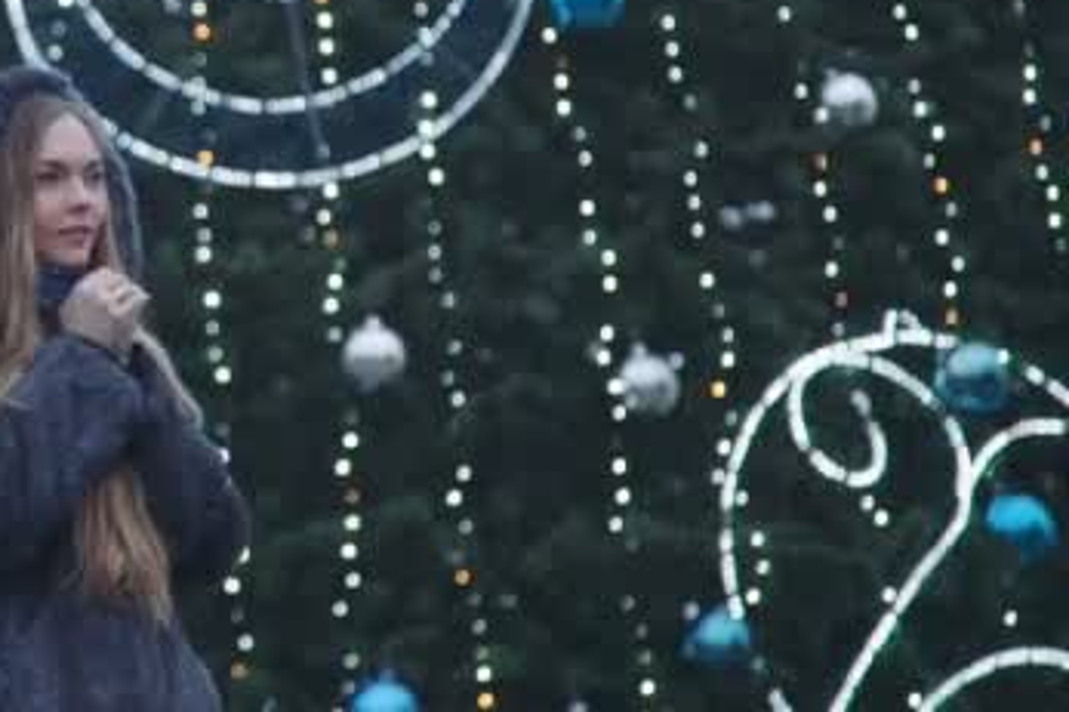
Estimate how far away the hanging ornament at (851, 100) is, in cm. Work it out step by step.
Edges: (818, 102), (879, 102)
True size ~ 9.6 cm
Apparent size = 879 - 818 = 61 px
Focal length ~ 8280 px
Depth = focal length * true size / apparent size = 8280 * 9.6 / 61 = 1303.1 cm
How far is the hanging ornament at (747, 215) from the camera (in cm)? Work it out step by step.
Edges: (718, 219), (777, 211)
True size ~ 9.6 cm
Apparent size = sqrt((777 - 718)**2 + (219 - 211)**2) = 60 px
Depth = focal length * true size / apparent size = 8280 * 9.6 / 60 = 1324.8 cm
